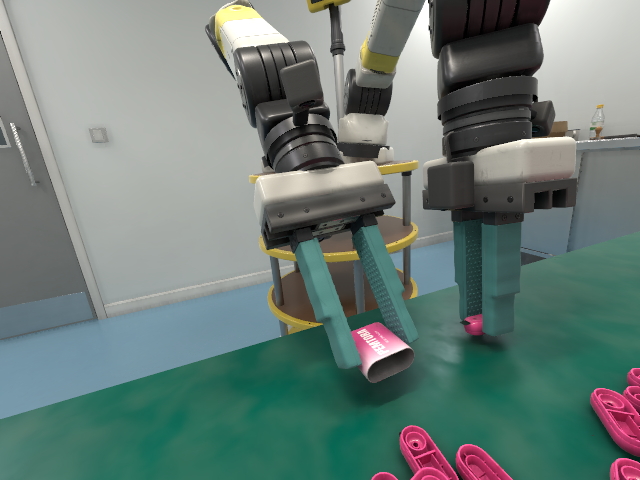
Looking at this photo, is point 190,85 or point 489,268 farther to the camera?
point 190,85

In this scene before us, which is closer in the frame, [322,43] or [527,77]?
[527,77]

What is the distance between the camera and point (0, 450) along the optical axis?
19.3 cm

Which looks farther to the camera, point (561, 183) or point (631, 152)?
point (631, 152)

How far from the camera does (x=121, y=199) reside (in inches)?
72.50

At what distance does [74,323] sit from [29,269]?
438 mm

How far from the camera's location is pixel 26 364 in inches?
60.06

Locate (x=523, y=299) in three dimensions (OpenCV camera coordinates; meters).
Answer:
(0.233, 0.068, 0.321)

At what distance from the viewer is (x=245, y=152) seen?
6.722ft

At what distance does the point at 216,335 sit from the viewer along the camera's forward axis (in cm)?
163.4

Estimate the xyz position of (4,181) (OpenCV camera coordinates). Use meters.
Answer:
(-1.825, -0.338, 1.621)

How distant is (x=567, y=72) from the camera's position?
2047 mm

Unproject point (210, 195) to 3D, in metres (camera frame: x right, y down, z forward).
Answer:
(-0.793, -0.322, 2.029)

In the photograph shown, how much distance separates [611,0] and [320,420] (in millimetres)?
2933

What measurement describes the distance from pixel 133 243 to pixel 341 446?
2.176 meters

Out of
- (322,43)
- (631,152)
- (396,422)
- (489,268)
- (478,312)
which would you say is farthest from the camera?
(322,43)

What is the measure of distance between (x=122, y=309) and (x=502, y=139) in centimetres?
240.6

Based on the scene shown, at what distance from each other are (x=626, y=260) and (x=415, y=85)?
2469 mm

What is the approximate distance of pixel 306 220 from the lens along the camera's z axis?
0.213 m

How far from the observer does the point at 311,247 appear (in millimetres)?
216

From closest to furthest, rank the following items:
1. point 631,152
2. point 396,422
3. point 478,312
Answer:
point 396,422, point 478,312, point 631,152

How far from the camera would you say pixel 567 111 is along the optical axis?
2087mm

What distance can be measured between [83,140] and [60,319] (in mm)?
1184
